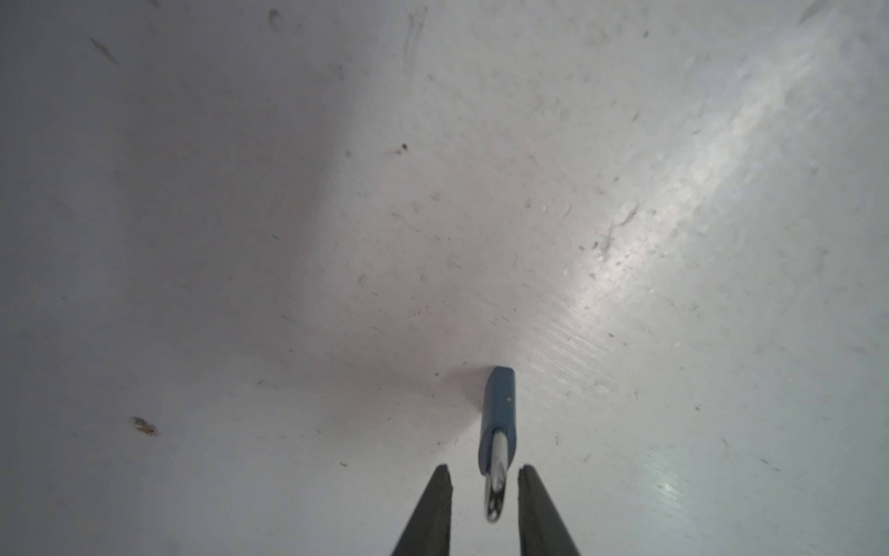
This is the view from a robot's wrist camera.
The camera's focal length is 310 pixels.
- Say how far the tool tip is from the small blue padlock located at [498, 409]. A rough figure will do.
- ~2 centimeters
